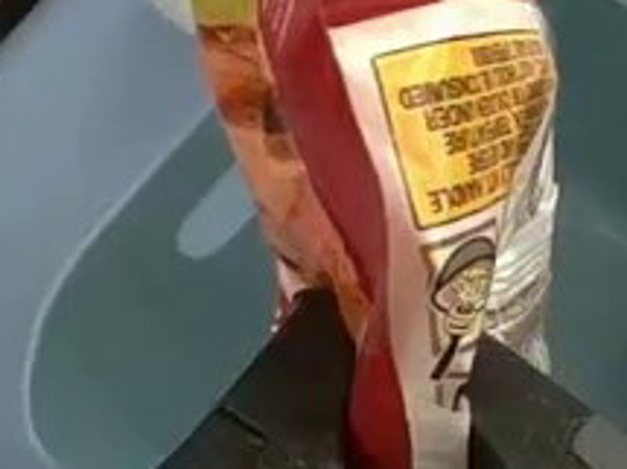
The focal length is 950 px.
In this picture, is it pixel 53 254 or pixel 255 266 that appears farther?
pixel 53 254

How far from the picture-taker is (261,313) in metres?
0.32

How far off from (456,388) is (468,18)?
3.1 cm

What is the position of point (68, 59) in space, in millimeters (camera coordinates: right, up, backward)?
(-126, 90, -483)

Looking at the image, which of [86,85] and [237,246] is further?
[86,85]

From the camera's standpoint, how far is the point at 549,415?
7.6cm

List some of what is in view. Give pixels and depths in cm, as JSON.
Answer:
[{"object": "red ramen packet", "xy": [383, 158], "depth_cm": 7.7}]

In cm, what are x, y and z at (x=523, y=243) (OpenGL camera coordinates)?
(2.0, -0.1, -9.0)

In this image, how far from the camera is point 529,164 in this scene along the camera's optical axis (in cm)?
8.6

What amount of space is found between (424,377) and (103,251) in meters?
0.21

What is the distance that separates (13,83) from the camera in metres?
0.49

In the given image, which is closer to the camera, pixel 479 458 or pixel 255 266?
pixel 479 458

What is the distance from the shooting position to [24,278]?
43.8cm

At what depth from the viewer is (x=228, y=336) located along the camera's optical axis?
315mm

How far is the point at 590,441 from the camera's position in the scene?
0.234 feet

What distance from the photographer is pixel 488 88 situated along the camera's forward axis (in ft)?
0.27
